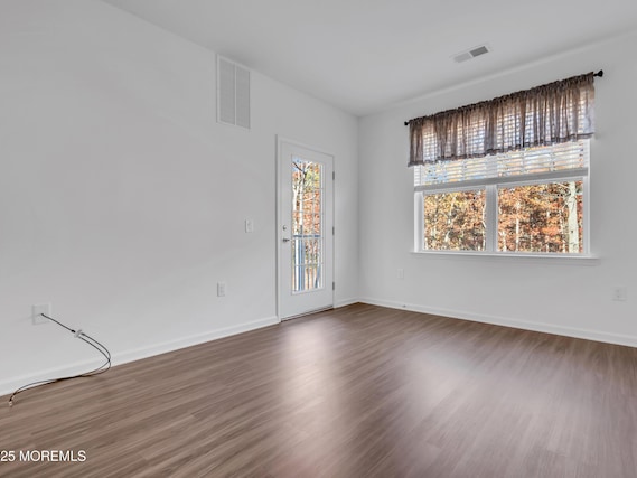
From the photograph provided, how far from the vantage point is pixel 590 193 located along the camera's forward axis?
3.24 m

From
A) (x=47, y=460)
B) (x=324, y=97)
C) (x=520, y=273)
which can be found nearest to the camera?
(x=47, y=460)

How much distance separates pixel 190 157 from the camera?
328 centimetres

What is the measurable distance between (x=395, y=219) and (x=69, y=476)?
414 centimetres

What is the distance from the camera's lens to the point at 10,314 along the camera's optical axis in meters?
2.37

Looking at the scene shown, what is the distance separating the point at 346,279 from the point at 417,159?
1974 mm

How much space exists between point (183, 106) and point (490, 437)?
3.45 meters

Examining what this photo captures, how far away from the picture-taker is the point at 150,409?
208cm

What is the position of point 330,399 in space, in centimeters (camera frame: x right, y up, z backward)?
(8, -101, -215)

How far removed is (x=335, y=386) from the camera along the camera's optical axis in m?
2.33

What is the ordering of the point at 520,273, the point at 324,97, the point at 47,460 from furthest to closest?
the point at 324,97
the point at 520,273
the point at 47,460

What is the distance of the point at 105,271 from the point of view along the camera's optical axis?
2762 mm

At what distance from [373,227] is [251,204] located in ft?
6.64

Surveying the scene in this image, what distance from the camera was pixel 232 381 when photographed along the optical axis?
2.46m

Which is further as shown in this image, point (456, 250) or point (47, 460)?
point (456, 250)

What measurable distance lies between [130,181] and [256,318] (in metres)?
1.88

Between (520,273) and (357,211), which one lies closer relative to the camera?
(520,273)

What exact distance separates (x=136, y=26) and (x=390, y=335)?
144 inches

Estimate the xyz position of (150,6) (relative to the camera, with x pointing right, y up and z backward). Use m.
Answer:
(-1.34, 1.87, -2.79)

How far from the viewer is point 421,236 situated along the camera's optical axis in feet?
15.1

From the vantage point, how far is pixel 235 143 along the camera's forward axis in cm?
364

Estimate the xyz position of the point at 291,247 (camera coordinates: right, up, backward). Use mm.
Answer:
(-325, -110, -4233)

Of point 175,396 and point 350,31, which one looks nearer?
point 175,396
